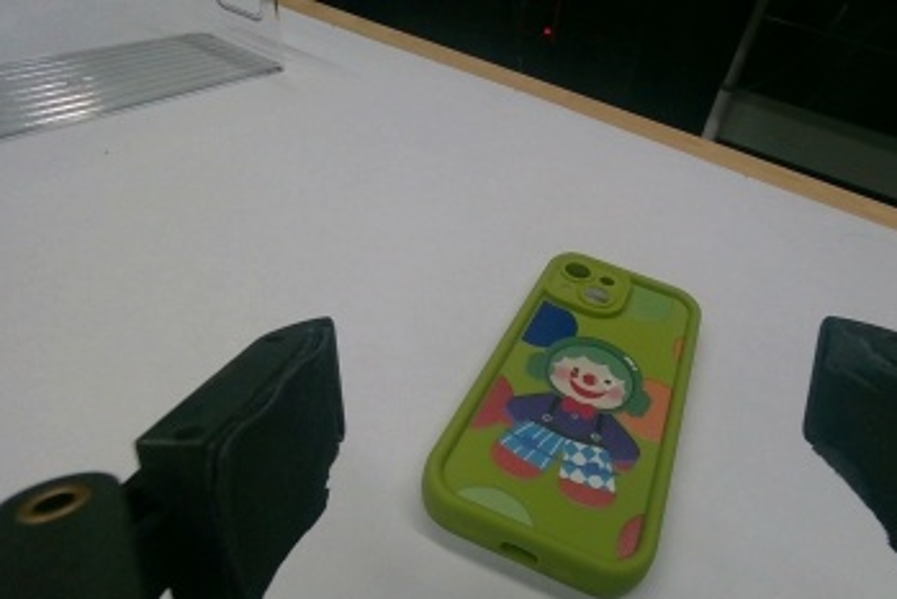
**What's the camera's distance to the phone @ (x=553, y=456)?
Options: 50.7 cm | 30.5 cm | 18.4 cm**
18.4 cm

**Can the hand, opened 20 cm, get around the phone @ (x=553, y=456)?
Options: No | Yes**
Yes

